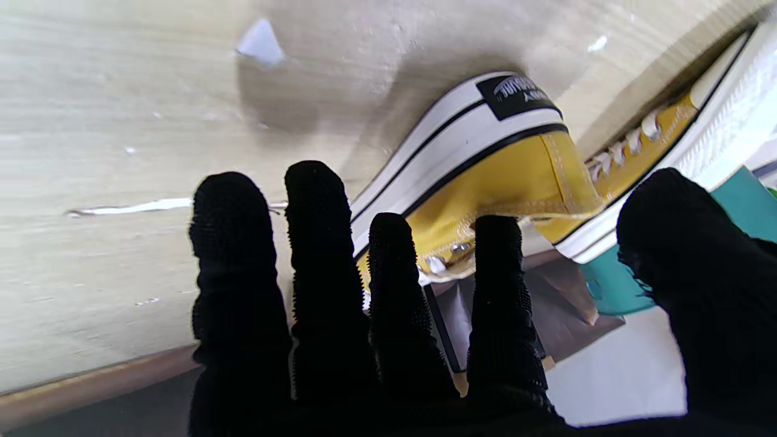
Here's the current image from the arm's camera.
Estimate the true distance between the torn white scrap @ (257, 46) and the sole @ (468, 126).
=> ~8.3cm
Identify the one closer to the camera: the yellow shoe @ (487, 159) or the teal basket @ (748, 202).
=> The yellow shoe
I'm about to grab the torn white scrap @ (257, 46). How wide is it?
=> ~1.1cm
Let me check the distance from the yellow shoe @ (487, 159) to the teal basket @ (748, 202).
=> ~45.6cm
Tell me the distance from the viewpoint to the torn white scrap @ (257, 46).
=> ~9.7cm
